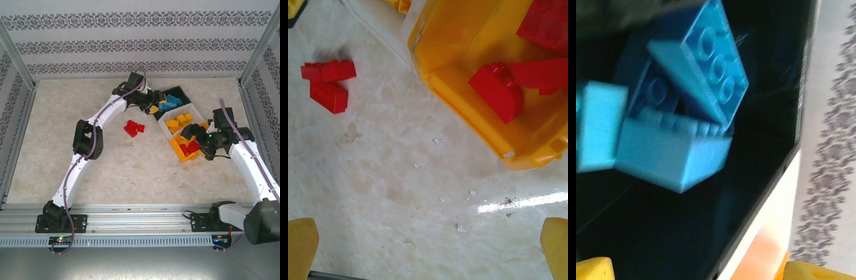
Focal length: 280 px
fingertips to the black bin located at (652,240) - 52 mm.
